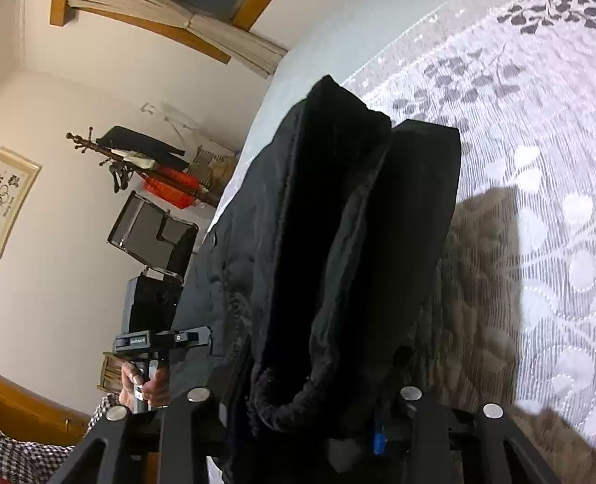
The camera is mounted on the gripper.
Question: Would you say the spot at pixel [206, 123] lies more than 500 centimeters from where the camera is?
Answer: no

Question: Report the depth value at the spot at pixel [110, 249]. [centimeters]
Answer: ~185.8 centimeters

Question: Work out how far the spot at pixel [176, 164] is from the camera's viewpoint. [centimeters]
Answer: ~191.9 centimeters

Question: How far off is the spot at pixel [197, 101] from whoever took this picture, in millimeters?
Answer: ~2197 millimeters

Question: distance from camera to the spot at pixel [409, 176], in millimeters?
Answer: ~107 millimeters

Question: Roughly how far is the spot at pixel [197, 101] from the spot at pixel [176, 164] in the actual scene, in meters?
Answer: ~0.738 meters

